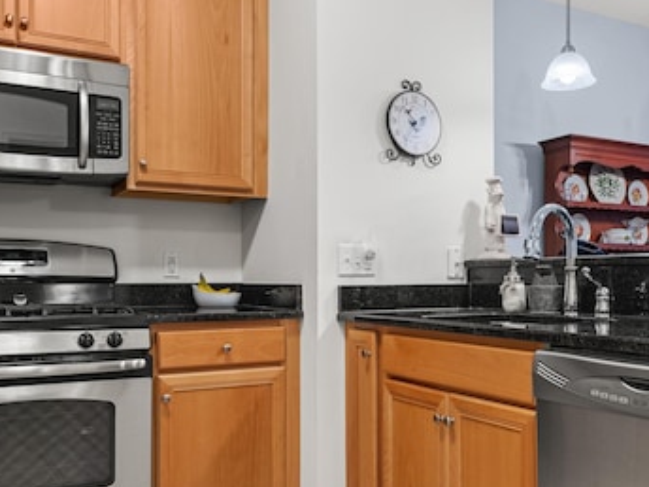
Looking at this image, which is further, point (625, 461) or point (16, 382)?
point (16, 382)

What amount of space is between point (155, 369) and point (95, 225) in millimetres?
843

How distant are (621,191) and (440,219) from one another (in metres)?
2.10

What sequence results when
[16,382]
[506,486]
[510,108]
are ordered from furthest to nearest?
[510,108] → [16,382] → [506,486]

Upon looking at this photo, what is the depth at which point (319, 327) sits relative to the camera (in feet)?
8.76

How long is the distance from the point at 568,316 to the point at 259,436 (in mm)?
1209

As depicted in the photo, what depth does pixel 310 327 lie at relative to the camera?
8.90ft

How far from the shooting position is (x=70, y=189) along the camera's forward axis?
3.02m

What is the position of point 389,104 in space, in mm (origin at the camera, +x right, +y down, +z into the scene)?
(259, -544, 2841)

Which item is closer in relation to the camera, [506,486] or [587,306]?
[506,486]

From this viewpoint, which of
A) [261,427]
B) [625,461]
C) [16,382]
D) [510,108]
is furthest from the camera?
[510,108]

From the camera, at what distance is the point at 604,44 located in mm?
4763

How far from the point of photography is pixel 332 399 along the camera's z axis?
268cm

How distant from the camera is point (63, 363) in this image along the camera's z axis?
231 centimetres

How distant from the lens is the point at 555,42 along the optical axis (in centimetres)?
454

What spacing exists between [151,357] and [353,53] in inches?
53.7

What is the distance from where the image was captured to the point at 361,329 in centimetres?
260

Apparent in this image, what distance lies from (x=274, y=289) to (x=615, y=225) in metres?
2.56

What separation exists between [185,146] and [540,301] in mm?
1505

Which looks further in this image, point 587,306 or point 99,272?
point 99,272

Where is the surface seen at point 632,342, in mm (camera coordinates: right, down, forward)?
(671, 216, 1520)

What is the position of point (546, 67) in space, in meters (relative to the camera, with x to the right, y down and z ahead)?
(1.38, -1.09, 4.46)

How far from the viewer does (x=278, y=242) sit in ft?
9.77
